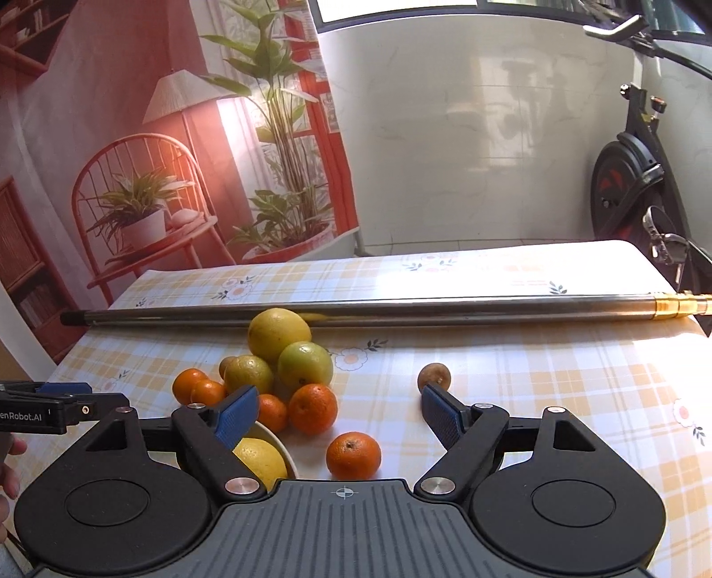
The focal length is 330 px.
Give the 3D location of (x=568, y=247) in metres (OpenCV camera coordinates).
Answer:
(0.322, -0.089, 0.385)

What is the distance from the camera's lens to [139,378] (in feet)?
1.164

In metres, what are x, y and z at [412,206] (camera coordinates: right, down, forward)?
(0.302, -0.444, 1.339)

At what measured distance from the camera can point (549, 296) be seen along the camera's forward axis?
0.904ft

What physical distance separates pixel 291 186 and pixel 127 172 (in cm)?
53.0

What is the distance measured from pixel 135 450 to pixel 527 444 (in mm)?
105

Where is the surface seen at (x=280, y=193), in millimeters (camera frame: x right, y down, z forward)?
(-198, -384, 1027)

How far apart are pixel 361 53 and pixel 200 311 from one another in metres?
1.162

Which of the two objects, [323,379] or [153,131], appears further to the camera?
[153,131]

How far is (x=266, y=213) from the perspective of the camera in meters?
1.034

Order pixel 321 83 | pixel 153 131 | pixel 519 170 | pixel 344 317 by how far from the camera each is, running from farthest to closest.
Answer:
pixel 519 170 > pixel 321 83 > pixel 153 131 > pixel 344 317

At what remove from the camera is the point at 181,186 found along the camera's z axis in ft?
2.774

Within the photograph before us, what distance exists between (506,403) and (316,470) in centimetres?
15.6

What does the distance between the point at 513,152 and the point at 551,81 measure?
366 mm

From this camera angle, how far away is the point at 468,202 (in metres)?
1.274

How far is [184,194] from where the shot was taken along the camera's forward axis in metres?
0.861

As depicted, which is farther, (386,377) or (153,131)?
(153,131)

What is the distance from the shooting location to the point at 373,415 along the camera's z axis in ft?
0.849

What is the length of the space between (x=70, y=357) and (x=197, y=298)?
0.269m

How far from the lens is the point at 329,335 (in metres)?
0.347

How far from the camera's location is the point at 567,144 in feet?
3.238

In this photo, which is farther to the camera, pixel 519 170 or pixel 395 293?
pixel 519 170

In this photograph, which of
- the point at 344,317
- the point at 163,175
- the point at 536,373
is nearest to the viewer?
the point at 536,373
